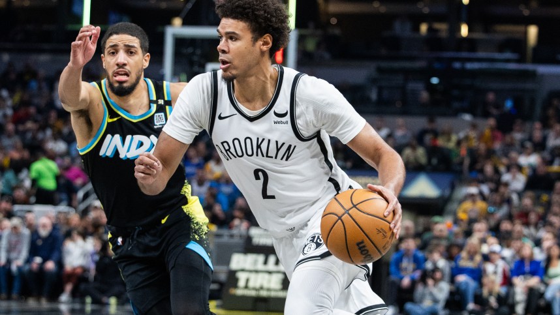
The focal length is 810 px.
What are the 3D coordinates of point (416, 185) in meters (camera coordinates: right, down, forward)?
(3.17, 0.65, 18.75)

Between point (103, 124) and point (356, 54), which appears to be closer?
point (103, 124)

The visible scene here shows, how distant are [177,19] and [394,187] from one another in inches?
1135

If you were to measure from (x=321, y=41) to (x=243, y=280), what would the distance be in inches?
582

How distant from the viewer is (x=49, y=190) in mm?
17875

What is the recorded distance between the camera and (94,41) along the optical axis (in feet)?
16.2

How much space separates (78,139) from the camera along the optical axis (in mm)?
5371

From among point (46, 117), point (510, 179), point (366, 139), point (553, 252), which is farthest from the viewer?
point (46, 117)

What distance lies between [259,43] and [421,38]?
22512 millimetres

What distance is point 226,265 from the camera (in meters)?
14.6

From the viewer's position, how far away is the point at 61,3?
2792 cm

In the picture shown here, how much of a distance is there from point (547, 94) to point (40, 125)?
14.2 m

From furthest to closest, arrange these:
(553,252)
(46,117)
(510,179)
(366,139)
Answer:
(46,117) → (510,179) → (553,252) → (366,139)

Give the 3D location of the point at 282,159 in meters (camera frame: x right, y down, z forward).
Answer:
(0.01, 0.01, 4.71)

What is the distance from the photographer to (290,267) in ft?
16.2

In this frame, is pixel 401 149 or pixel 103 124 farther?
pixel 401 149

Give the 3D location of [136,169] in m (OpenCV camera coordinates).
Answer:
(-0.80, 0.07, 4.46)

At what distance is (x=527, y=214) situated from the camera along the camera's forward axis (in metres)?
15.4

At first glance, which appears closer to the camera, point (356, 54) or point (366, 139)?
point (366, 139)

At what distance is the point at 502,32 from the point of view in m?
31.4

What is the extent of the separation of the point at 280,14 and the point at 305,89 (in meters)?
0.49

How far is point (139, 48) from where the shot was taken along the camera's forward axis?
5473 mm

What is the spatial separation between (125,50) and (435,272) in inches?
343
